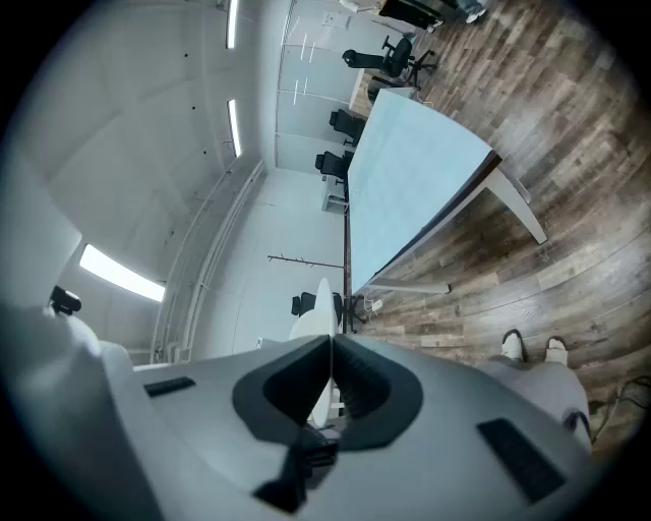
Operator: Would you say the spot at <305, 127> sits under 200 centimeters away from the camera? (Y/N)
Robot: N
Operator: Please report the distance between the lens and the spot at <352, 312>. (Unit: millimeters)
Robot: It's about 2479 millimeters away.
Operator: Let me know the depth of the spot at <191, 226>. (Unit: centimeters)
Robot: Maybe 211.1 centimeters.
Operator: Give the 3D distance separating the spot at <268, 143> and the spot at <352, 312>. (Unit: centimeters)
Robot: Around 448.7 centimeters.
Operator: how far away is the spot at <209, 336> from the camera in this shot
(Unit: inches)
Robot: Estimated at 86.3 inches.
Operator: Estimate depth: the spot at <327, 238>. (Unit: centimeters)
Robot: Maybe 348.4 centimeters.
